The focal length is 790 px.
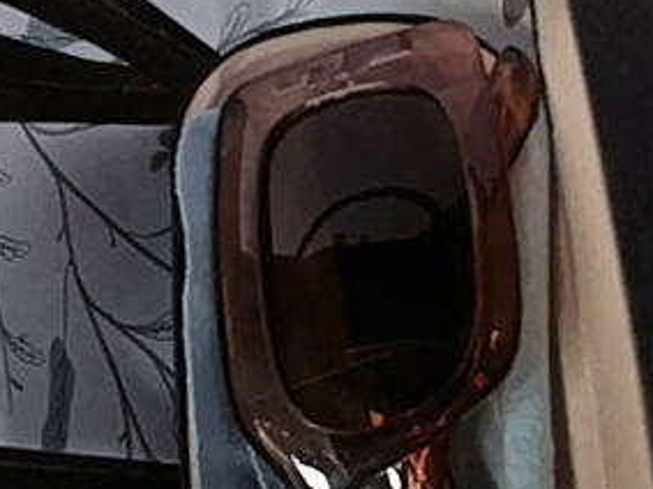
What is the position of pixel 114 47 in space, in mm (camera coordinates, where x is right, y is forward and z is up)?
(-41, 145, 38)

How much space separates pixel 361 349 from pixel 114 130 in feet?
0.326

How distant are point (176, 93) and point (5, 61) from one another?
4.2 cm

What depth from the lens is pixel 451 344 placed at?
101 mm

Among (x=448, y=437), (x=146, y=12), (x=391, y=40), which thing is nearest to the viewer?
(x=448, y=437)

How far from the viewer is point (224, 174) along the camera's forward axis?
120 millimetres

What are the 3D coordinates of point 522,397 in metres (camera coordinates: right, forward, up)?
(0.025, 0.096, -0.019)

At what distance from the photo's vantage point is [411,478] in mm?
97

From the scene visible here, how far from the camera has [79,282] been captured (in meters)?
0.167

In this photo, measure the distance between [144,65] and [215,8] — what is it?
0.037m

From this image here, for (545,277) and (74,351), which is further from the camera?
(74,351)

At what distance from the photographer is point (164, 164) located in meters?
0.169

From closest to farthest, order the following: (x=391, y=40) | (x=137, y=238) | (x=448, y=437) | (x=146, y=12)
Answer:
(x=448, y=437) < (x=391, y=40) < (x=146, y=12) < (x=137, y=238)

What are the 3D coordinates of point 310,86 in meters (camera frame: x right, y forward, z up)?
(-0.003, 0.122, 0.024)

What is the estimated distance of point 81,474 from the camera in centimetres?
10.4

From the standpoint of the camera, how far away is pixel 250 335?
10.9 centimetres

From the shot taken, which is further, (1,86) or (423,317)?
(1,86)

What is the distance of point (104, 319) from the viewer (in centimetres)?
16.2

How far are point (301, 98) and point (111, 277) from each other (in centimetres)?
6.7

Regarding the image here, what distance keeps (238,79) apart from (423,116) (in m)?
0.032

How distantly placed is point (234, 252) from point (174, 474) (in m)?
0.035

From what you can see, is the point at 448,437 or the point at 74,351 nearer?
the point at 448,437

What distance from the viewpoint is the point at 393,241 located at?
0.108 meters
